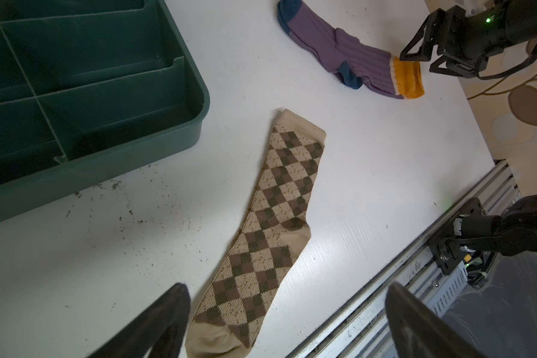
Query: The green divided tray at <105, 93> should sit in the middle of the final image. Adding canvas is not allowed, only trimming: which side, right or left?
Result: right
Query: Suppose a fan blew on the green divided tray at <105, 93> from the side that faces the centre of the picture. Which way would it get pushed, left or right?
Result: left
